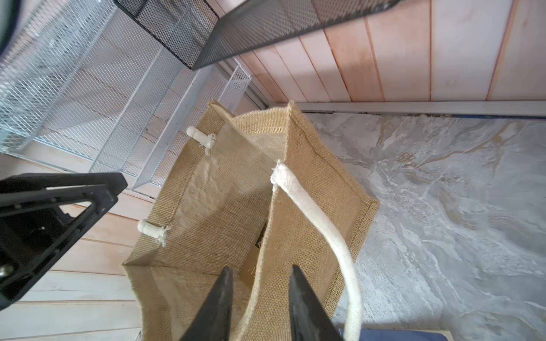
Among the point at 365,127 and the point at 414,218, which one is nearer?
the point at 414,218

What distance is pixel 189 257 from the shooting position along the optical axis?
28.4cm

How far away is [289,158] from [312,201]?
0.112 feet

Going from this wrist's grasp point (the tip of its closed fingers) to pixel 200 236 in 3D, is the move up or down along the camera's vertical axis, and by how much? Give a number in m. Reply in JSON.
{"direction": "down", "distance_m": 0.045}

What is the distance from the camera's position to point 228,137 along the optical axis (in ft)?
0.929

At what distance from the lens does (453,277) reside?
0.221 meters

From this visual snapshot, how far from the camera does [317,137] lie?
0.558 ft

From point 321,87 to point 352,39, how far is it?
0.414 feet

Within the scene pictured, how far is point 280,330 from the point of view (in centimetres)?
18.6

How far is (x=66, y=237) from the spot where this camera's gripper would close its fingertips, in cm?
12.8

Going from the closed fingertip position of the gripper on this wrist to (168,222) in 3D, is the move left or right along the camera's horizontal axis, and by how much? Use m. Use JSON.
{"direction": "left", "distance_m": 0.126}

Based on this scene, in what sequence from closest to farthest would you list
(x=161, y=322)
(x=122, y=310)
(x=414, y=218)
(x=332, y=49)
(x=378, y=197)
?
1. (x=161, y=322)
2. (x=414, y=218)
3. (x=378, y=197)
4. (x=332, y=49)
5. (x=122, y=310)

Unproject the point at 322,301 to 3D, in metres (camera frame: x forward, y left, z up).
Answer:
(0.232, -0.074, -0.151)

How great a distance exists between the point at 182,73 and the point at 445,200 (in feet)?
1.720

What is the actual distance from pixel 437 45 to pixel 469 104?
98 mm

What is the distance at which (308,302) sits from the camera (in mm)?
69

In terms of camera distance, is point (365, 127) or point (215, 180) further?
point (365, 127)

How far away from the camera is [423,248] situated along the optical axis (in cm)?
24.7

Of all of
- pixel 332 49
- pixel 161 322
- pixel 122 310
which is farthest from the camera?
pixel 122 310

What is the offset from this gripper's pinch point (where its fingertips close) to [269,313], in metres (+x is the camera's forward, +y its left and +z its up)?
(0.072, -0.006, -0.068)

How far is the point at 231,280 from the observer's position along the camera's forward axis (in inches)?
3.48

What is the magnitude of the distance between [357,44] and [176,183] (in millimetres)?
351

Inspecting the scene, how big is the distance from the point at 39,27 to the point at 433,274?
622 millimetres

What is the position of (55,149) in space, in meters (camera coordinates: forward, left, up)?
(0.362, 0.392, 0.033)

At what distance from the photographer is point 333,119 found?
0.419m

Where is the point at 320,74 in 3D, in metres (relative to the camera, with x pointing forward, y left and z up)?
(0.412, -0.124, 0.188)

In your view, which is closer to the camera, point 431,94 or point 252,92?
point 431,94
